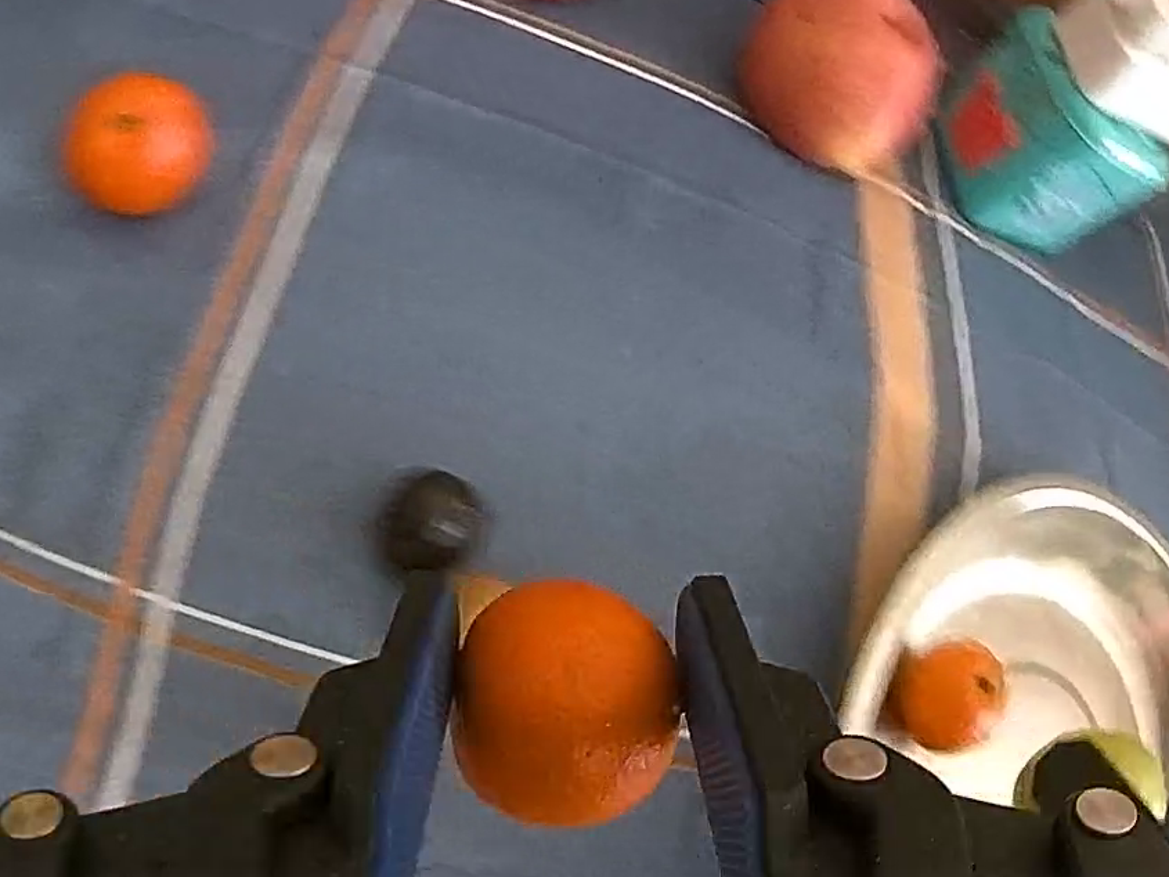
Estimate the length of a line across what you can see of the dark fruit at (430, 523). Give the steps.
Real span ≈ 2.7 cm
Edge pixels: (374, 533), (488, 513)
Span in pixels = √((488 − 374)² + (533 − 513)²) = 116 px
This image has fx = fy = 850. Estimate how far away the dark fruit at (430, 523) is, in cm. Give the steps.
Depth = focal length × real span ÷ span in pixels = 850 × 2.7 ÷ 116 = 19.8 cm
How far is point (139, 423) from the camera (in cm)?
19.1
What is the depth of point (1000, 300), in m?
0.320
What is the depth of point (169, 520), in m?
0.185
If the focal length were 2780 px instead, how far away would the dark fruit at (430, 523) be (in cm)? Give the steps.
Depth = focal length × real span ÷ span in pixels = 2780 × 2.7 ÷ 116 = 64.7 cm
